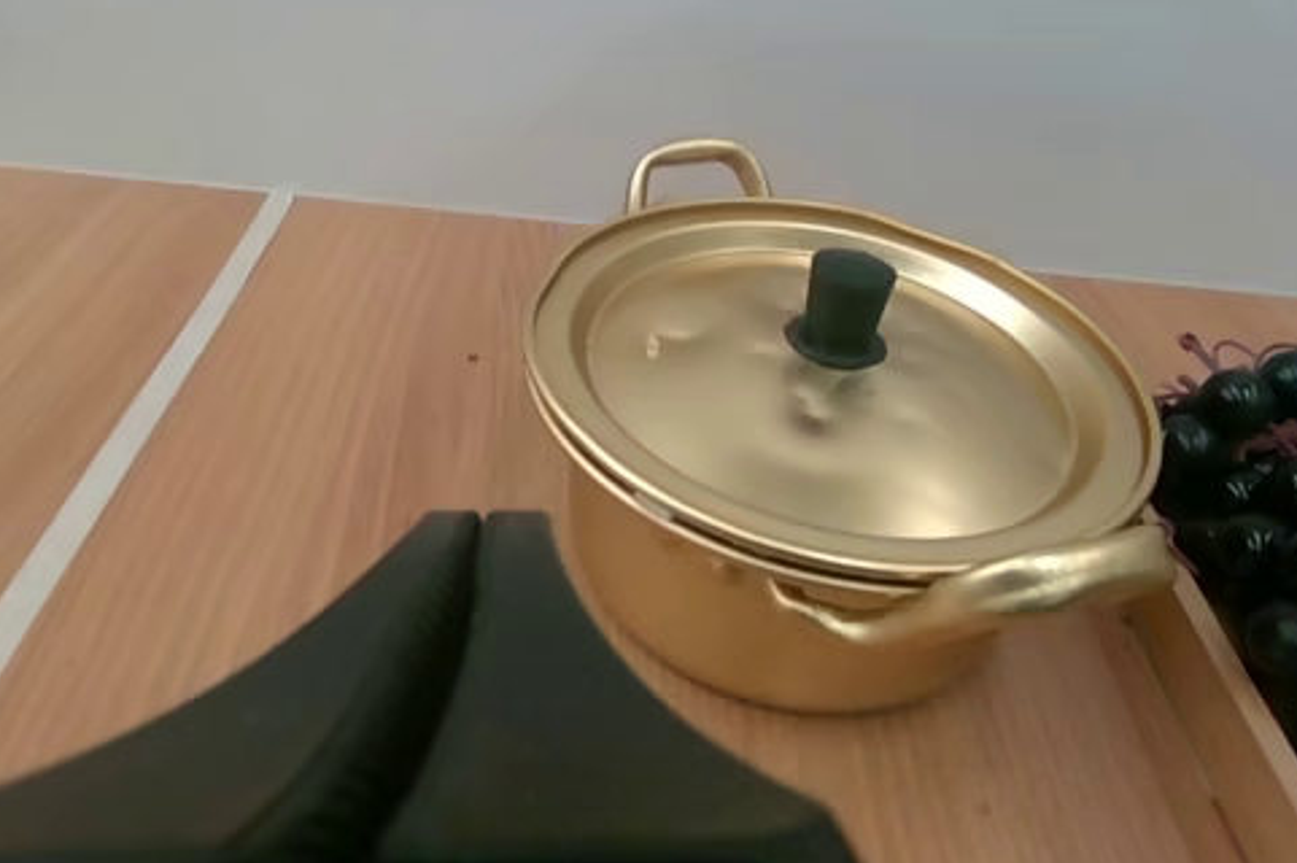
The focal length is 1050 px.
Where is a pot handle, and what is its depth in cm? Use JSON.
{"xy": [1112, 567], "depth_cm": 20.2}
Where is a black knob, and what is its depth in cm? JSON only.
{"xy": [848, 295], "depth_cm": 27.0}
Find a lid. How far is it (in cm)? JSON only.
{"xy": [831, 389], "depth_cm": 26.9}
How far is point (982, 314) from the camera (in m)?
0.323
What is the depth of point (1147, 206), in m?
0.481
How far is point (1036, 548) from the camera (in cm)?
22.6
